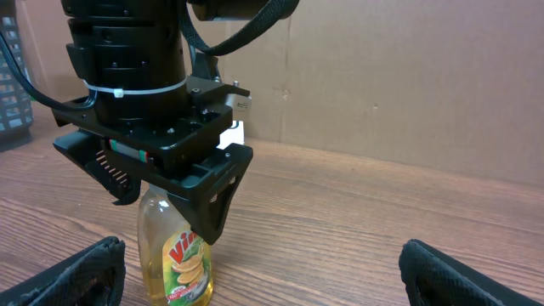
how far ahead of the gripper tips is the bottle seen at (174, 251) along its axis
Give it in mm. 95 millimeters
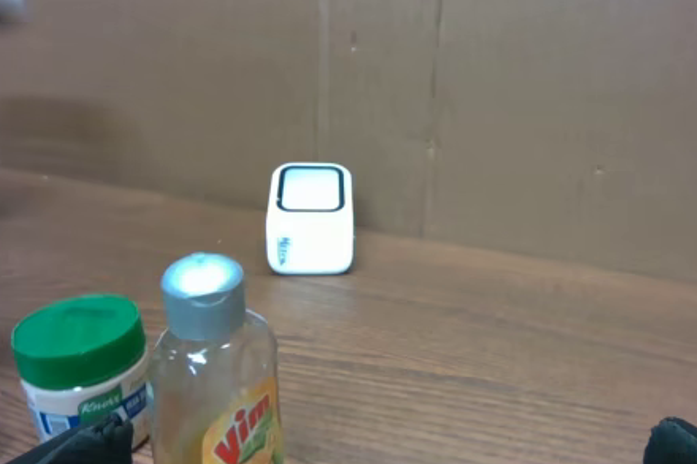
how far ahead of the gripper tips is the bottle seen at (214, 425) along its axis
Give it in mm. 94 millimeters
